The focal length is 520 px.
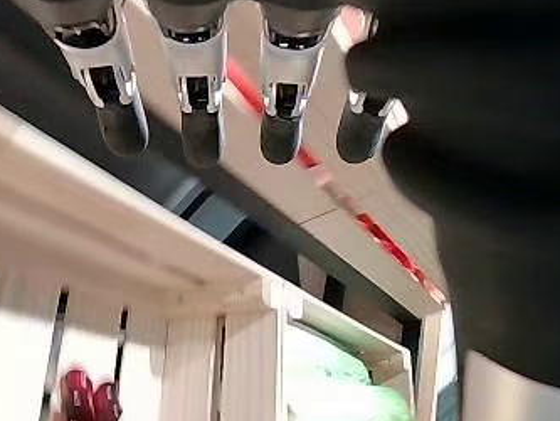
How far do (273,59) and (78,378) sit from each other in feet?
1.192

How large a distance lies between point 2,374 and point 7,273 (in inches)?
3.00

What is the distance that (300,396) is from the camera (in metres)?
0.529

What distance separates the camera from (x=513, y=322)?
66mm

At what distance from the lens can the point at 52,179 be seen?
0.288 meters

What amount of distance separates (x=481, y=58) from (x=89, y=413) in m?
0.440

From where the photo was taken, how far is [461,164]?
0.061 m

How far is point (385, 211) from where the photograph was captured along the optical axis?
1.666 feet

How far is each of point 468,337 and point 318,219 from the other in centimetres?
42.1

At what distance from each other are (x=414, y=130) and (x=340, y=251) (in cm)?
50.6

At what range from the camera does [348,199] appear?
0.475 m

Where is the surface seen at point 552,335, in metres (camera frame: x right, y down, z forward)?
(0.031, 0.014, 0.061)

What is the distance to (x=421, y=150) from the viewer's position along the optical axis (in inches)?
2.59

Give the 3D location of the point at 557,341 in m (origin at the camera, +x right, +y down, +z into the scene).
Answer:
(0.031, 0.015, 0.061)

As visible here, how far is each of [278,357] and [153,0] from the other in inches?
16.99

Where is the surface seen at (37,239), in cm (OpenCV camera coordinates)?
(-17.4, 2.2, 36.7)

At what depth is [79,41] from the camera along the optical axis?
0.132 metres

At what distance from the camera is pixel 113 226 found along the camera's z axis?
1.139 feet
